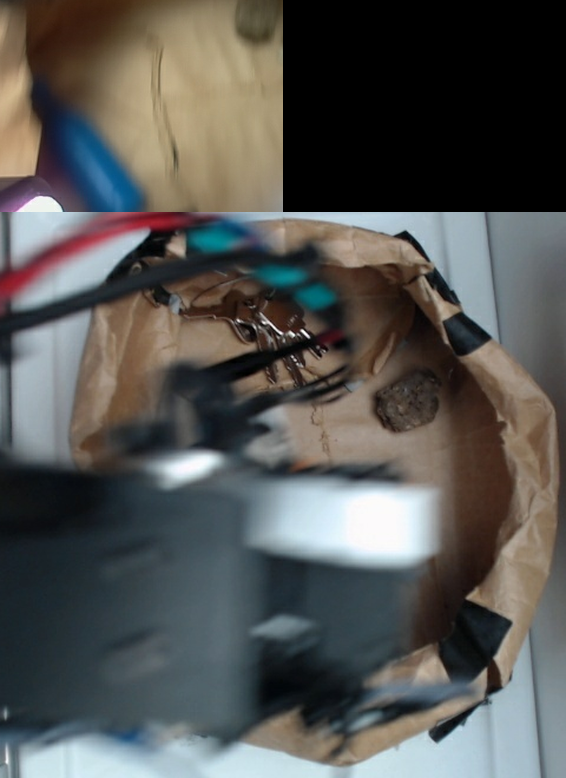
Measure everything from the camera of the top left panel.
### What's the range from the camera to the surface at x=171, y=113? Roughly is fine. Reply in plain English.
It's about 227 mm away.

### Length of the straight line joining the surface at x=74, y=82 and the blue cylinder at x=87, y=161? Roughly is fine. Reply in plain English.
Estimated: 63 mm.

### Distance of the blue cylinder at x=87, y=161 from the lens? Roughly is fine. Reply in plain English.
The blue cylinder at x=87, y=161 sits about 199 mm away.

### How far does the camera sit from the surface at x=157, y=125? Roughly is fine. Reply in plain English.
225 mm, roughly.

